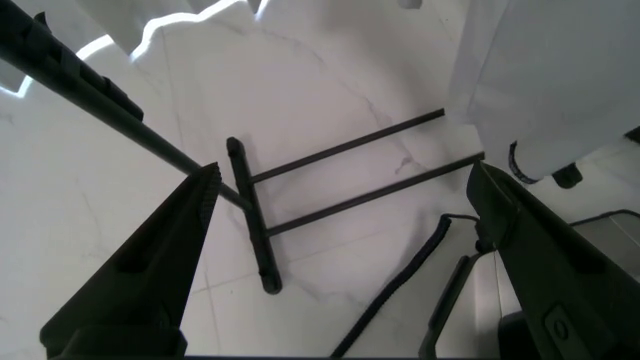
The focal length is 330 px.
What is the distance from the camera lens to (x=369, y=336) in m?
0.693

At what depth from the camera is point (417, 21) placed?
92.9cm

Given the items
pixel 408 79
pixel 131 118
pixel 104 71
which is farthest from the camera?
pixel 104 71

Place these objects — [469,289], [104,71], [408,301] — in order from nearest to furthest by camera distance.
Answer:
[469,289], [408,301], [104,71]

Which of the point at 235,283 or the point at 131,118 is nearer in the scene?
the point at 131,118

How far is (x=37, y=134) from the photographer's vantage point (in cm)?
96.4

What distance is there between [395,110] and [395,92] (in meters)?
0.055

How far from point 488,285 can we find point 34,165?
3.861 ft

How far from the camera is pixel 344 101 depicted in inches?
34.33

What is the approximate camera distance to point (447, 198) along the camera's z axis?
0.764 meters

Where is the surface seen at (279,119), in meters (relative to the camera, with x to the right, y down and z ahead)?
(-0.101, -0.165, 0.880)

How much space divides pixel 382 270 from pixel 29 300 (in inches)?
34.18

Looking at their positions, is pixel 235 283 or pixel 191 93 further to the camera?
pixel 191 93

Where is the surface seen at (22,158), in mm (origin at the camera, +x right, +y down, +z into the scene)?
(-859, -64, 944)

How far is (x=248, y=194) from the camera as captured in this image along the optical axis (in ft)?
2.607

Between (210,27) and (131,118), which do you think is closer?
(131,118)

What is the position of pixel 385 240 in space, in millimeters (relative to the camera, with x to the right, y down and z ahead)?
(157, 138, 751)

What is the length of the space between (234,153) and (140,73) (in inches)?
17.78

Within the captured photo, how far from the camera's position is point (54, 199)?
88.9cm

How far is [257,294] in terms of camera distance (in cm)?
74.8

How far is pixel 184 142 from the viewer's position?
895 millimetres

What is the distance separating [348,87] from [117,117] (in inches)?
25.00

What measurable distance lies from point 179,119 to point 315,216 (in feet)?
1.589
